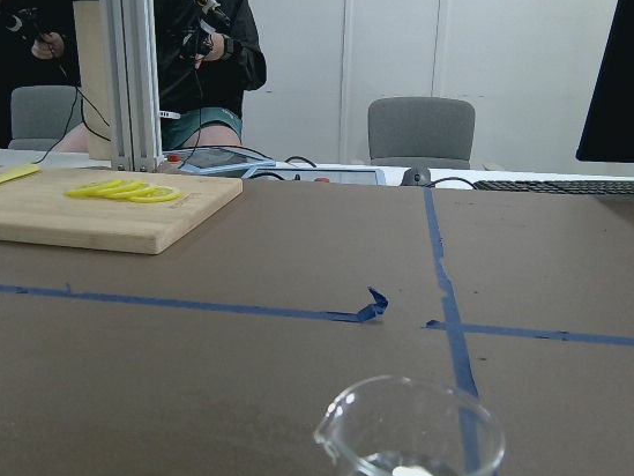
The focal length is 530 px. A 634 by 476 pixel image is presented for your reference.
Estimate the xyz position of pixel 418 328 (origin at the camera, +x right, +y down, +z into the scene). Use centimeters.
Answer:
(6.5, 5.8, 34.4)

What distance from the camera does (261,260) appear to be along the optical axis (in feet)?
1.48

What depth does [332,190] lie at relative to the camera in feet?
2.27

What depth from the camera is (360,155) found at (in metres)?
2.66

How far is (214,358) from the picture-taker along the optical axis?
30.3 cm

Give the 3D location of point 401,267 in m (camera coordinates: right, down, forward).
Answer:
(0.070, 0.024, 0.444)

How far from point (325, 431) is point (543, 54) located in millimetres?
2579

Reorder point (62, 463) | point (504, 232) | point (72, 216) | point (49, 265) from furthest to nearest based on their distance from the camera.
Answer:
1. point (504, 232)
2. point (72, 216)
3. point (49, 265)
4. point (62, 463)

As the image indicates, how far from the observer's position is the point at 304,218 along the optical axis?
57.1 cm

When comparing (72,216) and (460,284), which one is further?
(72,216)

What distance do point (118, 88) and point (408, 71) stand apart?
201.9 centimetres

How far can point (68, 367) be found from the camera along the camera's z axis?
290mm

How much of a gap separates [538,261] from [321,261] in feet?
0.62

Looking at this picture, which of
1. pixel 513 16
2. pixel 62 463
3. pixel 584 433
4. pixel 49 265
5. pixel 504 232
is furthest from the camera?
pixel 513 16

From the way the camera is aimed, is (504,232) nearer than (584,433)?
No

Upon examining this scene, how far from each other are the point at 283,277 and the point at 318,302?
5.0cm

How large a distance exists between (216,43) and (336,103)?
102.9 cm

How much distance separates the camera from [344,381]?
0.29m

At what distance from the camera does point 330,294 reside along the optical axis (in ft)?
1.28

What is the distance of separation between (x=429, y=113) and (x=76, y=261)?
1945 mm

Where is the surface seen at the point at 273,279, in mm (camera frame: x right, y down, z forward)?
(-34, 32, 414)

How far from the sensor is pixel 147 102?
70.5 cm

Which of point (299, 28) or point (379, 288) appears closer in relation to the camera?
point (379, 288)
